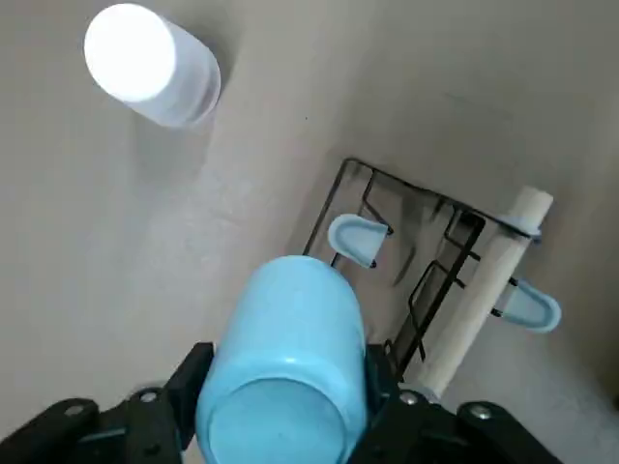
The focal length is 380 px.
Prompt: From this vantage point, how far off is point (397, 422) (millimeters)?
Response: 93 millimeters

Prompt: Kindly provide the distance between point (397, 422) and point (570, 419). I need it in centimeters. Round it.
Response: 38 centimeters

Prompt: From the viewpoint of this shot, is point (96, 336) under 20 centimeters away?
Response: no

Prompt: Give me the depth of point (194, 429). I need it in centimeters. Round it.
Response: 12 centimeters

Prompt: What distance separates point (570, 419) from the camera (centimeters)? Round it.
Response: 36 centimeters

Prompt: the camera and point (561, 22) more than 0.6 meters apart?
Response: no

